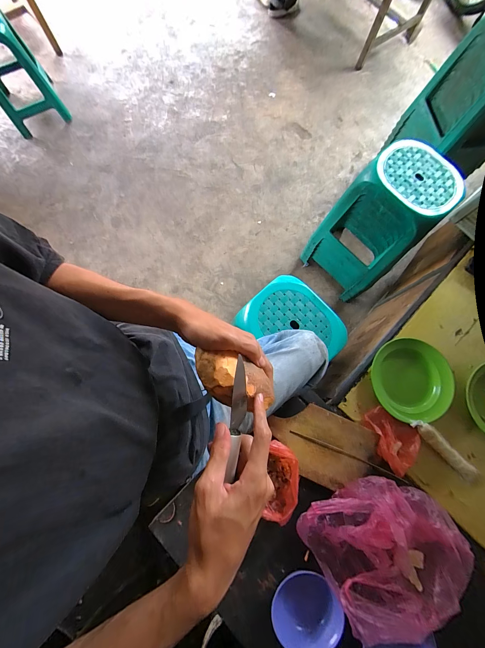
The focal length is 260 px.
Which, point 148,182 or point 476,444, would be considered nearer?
point 476,444

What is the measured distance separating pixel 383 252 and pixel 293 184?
0.881 metres

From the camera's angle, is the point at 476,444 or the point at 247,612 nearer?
the point at 247,612

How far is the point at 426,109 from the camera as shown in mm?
1299

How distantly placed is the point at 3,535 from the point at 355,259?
1.342 m

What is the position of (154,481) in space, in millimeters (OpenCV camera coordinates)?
(-137, 245, 409)

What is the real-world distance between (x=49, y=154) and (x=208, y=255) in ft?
4.229

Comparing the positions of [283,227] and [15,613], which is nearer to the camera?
[15,613]

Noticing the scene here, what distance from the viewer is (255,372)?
0.320 m

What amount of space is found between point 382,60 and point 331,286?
187.5cm

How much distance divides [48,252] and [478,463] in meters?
1.024

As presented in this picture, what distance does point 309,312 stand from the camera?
84.2 cm

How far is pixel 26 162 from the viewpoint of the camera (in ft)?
5.730

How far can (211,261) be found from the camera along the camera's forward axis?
5.173ft

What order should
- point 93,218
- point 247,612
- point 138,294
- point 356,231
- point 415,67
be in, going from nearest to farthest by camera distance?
point 138,294
point 247,612
point 356,231
point 93,218
point 415,67

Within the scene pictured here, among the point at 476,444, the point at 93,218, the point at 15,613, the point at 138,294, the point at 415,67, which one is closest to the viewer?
the point at 15,613

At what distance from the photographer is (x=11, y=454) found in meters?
0.195

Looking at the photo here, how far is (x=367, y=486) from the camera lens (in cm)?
58.5

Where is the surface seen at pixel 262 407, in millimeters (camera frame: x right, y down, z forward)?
(23, 94, 298)

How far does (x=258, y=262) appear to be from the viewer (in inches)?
62.00

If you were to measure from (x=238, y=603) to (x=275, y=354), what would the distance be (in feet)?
1.793

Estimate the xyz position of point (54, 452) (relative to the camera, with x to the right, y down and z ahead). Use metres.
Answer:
(-0.163, 0.111, 0.228)

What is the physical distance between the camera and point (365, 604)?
531 millimetres
